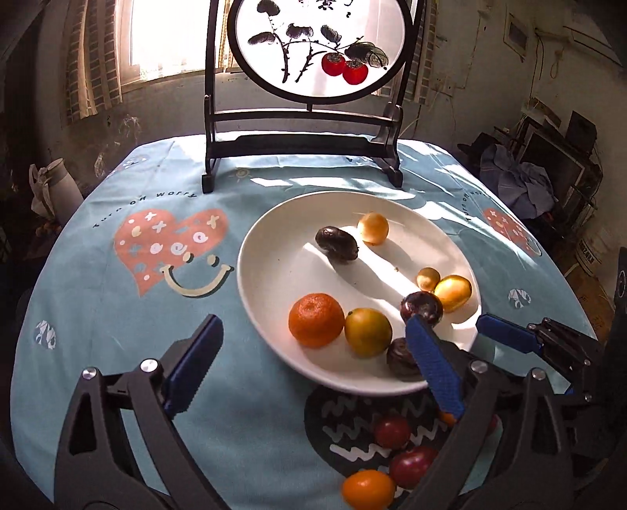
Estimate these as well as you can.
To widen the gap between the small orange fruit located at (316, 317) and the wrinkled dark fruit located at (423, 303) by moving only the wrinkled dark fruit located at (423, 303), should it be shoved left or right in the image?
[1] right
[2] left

1

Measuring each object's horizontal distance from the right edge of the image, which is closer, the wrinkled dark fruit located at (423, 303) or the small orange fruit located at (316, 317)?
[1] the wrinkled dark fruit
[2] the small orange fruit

1

